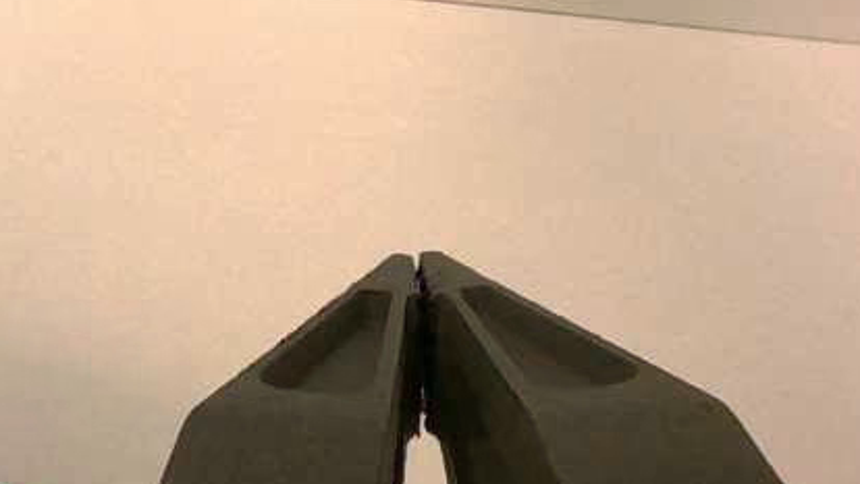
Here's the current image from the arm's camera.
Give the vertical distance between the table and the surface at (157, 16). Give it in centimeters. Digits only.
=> 0.0
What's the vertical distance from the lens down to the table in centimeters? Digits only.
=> 45.4
